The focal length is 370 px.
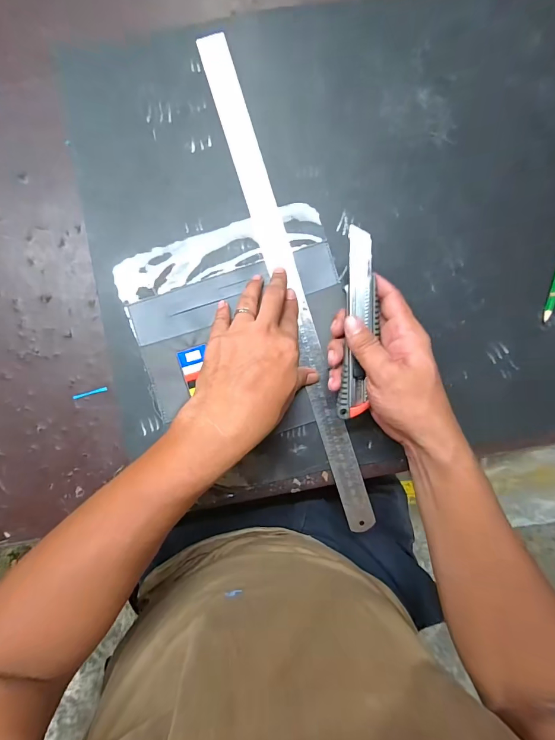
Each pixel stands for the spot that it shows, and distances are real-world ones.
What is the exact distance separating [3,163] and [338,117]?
0.345 metres

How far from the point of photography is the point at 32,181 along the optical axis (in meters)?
0.372

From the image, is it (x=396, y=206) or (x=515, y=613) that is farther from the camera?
(x=396, y=206)

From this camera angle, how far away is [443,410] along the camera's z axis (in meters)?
0.302

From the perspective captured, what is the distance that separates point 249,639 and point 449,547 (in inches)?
7.20

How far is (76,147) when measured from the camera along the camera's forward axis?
0.373 metres

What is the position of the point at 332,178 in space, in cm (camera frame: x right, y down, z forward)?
(5.7, -19.9, 38.5)

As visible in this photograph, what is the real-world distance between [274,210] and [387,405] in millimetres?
230

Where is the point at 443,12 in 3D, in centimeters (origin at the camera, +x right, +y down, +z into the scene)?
(17.8, -38.3, 40.0)

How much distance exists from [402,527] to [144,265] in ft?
1.394

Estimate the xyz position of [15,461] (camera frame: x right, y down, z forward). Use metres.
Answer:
(-0.273, 0.096, 0.376)

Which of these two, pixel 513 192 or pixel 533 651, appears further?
pixel 513 192

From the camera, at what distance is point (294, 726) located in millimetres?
221

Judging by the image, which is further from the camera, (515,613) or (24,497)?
(24,497)

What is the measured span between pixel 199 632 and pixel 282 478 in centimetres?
15.6

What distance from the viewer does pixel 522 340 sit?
1.285 feet

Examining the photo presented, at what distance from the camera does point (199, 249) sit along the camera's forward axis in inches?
14.89

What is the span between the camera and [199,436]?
10.50 inches

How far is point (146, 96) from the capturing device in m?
0.375

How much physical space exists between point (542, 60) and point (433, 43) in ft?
0.396

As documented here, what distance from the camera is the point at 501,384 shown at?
1.287ft
